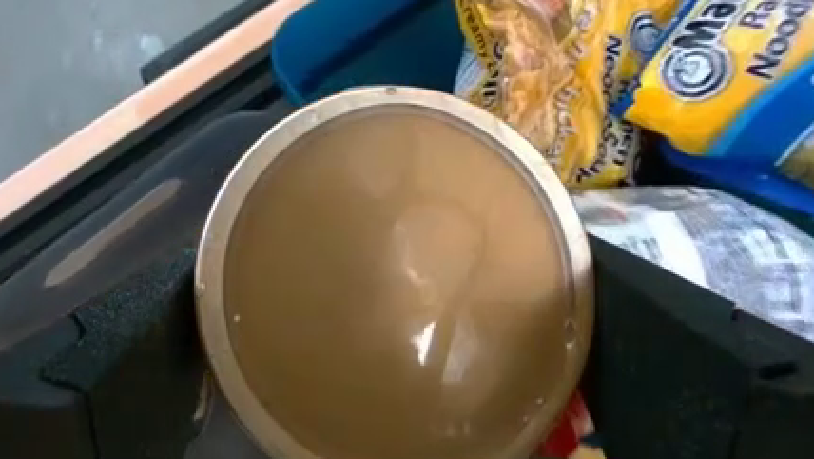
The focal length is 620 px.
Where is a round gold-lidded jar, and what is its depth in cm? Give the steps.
Position in the image: (396, 267)
Endpoints: (196, 287), (590, 287)
Span in the image = 590 - 196 = 394 px
True span ≈ 5.6 cm
Depth = focal length * true span / span in the image = 620 * 5.6 / 394 = 8.8 cm
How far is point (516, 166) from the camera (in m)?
0.093
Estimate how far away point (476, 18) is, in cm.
24.6
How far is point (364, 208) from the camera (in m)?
0.091
